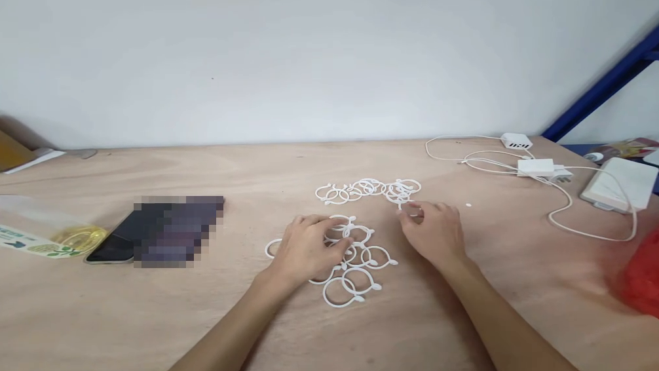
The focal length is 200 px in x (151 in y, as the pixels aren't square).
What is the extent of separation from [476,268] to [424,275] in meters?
0.067

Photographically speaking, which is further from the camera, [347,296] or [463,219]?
[463,219]

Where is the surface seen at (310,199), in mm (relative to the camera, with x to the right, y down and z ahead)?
(-37, 38, 405)

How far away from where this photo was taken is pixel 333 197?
406mm

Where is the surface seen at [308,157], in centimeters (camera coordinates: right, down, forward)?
(-5.4, -9.7, 52.9)

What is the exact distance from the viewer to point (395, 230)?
0.348 metres

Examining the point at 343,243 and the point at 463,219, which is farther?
the point at 463,219

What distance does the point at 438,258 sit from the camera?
257 mm

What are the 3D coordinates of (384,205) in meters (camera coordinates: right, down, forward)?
(0.108, 0.052, 0.393)

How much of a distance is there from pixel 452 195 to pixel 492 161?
21.0cm

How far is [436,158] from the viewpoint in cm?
51.9

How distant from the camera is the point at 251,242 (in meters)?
0.334

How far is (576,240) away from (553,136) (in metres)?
0.477

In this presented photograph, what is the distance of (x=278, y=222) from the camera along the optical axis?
0.364m

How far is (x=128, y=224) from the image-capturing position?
0.365 meters

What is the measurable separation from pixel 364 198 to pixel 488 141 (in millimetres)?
475

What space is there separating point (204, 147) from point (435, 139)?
26.35 inches

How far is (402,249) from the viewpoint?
1.050ft

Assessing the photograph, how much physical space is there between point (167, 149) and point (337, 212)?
0.540m

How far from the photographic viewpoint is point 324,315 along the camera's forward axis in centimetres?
24.7
